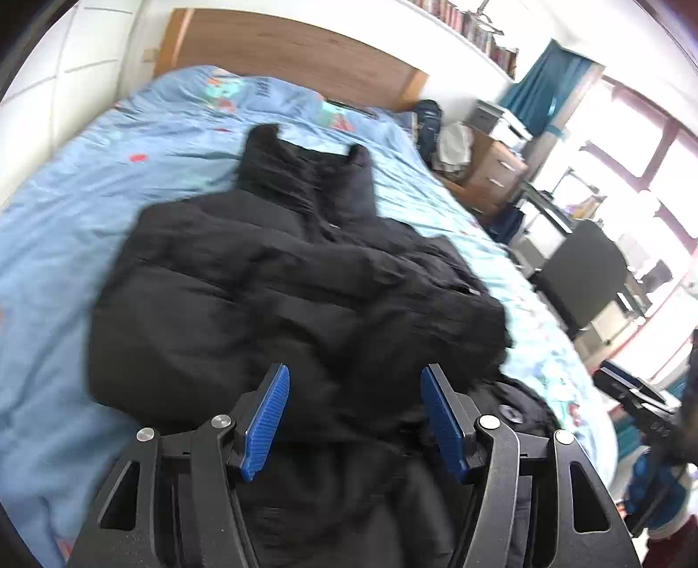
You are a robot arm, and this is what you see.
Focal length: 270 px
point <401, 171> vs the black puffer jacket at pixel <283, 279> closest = black puffer jacket at pixel <283, 279>
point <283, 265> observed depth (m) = 0.205
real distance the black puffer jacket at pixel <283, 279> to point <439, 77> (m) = 1.854
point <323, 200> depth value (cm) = 42.1
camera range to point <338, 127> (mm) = 1072
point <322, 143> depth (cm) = 84.9
